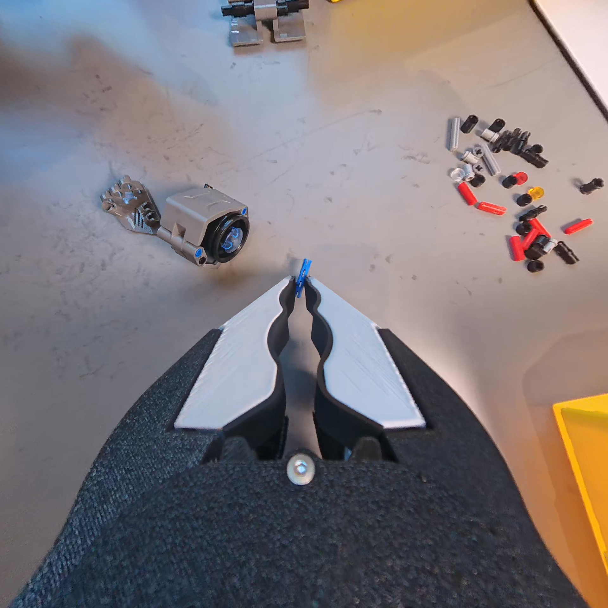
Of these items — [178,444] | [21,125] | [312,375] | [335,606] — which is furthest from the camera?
[21,125]

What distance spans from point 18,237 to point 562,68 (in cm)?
39.9

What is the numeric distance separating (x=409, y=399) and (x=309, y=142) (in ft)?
0.589

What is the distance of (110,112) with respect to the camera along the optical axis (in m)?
0.184

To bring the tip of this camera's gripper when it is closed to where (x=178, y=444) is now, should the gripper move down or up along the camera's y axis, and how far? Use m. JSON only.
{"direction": "down", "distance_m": 0.047}

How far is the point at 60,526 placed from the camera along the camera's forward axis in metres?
0.140

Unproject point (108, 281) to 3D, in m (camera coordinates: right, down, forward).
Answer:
(-0.125, -0.014, 0.163)

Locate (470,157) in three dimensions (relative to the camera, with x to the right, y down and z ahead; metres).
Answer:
(0.111, -0.098, 0.170)

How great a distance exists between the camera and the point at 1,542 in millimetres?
138

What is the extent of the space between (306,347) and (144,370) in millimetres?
99

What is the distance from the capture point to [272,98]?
0.185m

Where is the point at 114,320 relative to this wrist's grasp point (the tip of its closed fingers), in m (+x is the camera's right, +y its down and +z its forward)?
(-0.118, 0.025, 0.007)

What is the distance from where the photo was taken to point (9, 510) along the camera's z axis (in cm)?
14.1

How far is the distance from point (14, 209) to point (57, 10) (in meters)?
0.167

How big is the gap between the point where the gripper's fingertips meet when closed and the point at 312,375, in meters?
0.058

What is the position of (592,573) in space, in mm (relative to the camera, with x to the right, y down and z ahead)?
(152, 142, 134)

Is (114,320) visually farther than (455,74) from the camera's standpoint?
No

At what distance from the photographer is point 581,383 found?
0.495ft

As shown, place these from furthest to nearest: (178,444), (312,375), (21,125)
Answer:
(21,125) > (312,375) > (178,444)

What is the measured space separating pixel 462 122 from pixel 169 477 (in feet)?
0.825

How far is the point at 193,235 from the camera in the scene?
0.130 metres

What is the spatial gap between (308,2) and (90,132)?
0.633 ft

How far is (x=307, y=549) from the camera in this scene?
41 millimetres

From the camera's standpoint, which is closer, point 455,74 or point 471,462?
point 471,462

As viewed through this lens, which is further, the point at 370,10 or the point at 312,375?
the point at 370,10

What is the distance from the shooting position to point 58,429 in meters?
0.148

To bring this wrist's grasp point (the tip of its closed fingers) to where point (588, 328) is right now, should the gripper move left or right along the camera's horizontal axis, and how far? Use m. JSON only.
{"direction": "right", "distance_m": 0.174}
